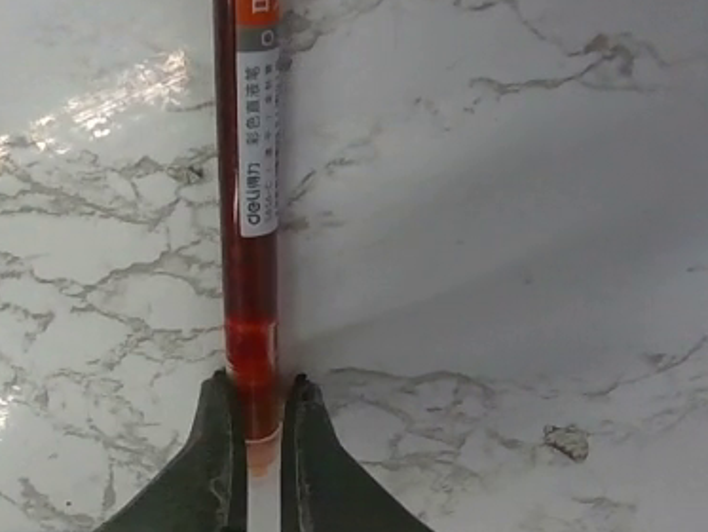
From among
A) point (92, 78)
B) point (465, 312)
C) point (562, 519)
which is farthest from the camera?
point (562, 519)

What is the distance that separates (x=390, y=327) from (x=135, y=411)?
5.6 centimetres

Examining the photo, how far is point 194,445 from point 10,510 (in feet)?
0.291

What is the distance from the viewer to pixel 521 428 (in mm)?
157

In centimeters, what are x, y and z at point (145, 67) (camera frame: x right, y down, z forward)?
(-3.3, -3.1, 11.6)

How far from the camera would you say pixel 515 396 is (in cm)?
15.2

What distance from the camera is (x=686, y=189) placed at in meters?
0.131

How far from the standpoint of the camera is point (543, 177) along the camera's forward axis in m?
0.129

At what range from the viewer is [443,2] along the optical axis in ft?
0.373

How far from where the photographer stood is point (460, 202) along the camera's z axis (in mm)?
130

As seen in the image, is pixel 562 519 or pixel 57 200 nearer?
pixel 57 200

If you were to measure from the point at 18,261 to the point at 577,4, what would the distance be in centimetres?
10.4

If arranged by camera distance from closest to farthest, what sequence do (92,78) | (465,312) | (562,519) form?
1. (92,78)
2. (465,312)
3. (562,519)

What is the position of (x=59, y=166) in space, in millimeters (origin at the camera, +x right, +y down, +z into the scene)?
(-50, -17, 123)

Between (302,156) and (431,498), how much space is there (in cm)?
8.6

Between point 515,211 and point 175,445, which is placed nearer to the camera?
point 515,211

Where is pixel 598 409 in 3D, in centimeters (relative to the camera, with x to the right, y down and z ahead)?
(4.9, 2.9, 15.5)

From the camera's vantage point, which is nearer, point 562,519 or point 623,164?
point 623,164

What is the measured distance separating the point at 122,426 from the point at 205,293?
0.039 m

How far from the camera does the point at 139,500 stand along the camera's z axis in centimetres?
8.5

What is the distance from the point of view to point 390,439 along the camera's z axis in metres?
0.157

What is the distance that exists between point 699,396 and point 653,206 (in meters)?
0.046

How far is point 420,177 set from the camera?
128mm
